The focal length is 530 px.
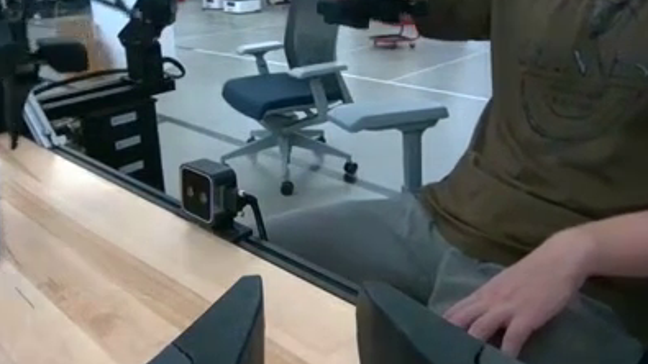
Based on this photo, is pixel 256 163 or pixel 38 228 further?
pixel 256 163

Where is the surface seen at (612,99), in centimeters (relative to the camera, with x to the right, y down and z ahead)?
(24.0, -6.9, 47.8)

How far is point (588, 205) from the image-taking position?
0.507 m

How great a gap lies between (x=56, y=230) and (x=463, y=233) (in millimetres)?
406

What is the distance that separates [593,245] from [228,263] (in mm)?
278

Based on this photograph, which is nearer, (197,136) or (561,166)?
(561,166)

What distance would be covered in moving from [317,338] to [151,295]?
4.73 inches

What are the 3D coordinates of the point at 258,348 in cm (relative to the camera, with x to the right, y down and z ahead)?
(-1.1, 2.7, 8.5)

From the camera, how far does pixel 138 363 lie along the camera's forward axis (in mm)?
298

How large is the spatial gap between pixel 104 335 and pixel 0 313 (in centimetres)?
8.2

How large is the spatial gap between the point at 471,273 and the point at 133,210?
1.131 ft

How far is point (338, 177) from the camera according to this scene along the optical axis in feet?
7.136

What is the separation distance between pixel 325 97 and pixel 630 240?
5.768 feet

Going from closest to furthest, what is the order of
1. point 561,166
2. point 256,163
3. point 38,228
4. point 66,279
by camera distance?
point 66,279 < point 38,228 < point 561,166 < point 256,163

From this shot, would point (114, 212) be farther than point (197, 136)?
No

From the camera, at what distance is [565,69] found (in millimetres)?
504

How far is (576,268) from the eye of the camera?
0.422 m

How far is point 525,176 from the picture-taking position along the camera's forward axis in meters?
0.547

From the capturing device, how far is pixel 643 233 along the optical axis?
42.4 cm

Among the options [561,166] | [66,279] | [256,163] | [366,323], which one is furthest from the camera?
[256,163]

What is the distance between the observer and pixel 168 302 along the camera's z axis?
350 mm

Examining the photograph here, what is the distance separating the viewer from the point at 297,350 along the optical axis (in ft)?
1.035

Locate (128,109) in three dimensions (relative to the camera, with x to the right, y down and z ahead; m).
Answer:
(-0.301, -0.113, 0.793)
